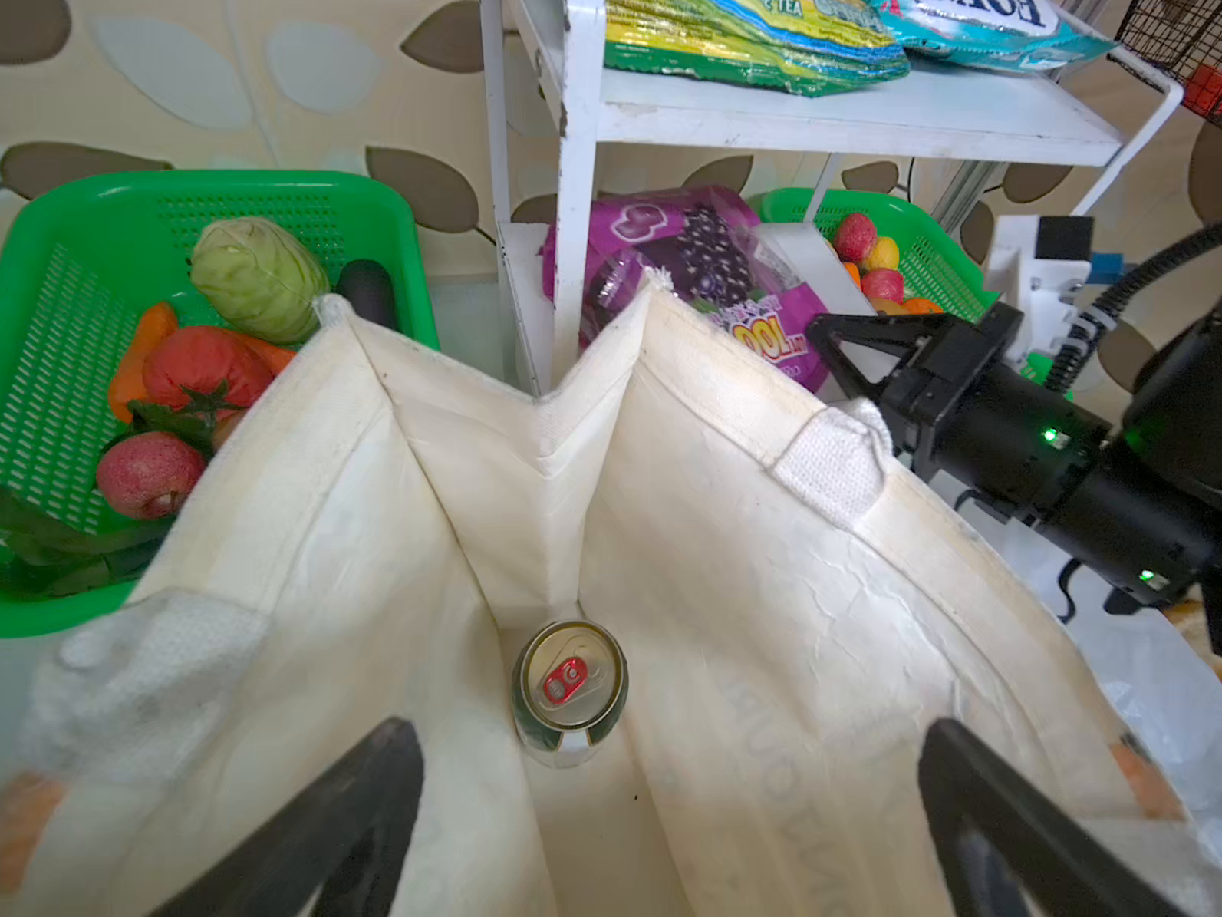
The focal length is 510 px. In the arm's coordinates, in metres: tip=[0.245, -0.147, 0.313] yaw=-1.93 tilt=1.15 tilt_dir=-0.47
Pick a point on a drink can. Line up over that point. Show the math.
Drink can: pixel (569, 675)
Going straight down, the gripper lands at: (558, 854)
Gap right in the picture ~ -0.010 m (measured parallel to the ground, though from here the point appears right of the landing spot)
Gap up in the picture ~ 0.068 m
Picture right, in the arm's axes = (cos(yaw), sin(yaw)) = (cos(-1.93), sin(-1.93)) = (-0.352, -0.936)
Picture up, in the arm's axes = (-sin(yaw), cos(yaw)) = (0.936, -0.352)
Move = gap right * picture right + gap up * picture up = -0.010 * (-0.352, -0.936) + 0.068 * (0.936, -0.352) = (0.067, -0.015) m
Target = tip + move = (0.245, -0.147) + (0.067, -0.015) = (0.312, -0.162) m
Distance to move = sqrt(0.067**2 + (-0.015)**2) = 0.069 m
Lined up before the move (within 0.02 m)? 0.069 >= 0.02, so no
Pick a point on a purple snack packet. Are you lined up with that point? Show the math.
Purple snack packet: pixel (682, 231)
Going straight down, the gripper lands at: (558, 854)
Gap right in the picture ~ 0.025 m
Gap up in the picture ~ 0.283 m
Picture right, in the arm's axes = (cos(yaw), sin(yaw)) = (cos(-1.93), sin(-1.93)) = (-0.352, -0.936)
Picture up, in the arm's axes = (-sin(yaw), cos(yaw)) = (0.936, -0.352)
Move = gap right * picture right + gap up * picture up = 0.025 * (-0.352, -0.936) + 0.283 * (0.936, -0.352) = (0.256, -0.123) m
Target = tip + move = (0.245, -0.147) + (0.256, -0.123) = (0.501, -0.270) m
Distance to move = sqrt(0.256**2 + (-0.123)**2) = 0.284 m
Lined up (within 0.02 m)? 0.284 >= 0.02, so no
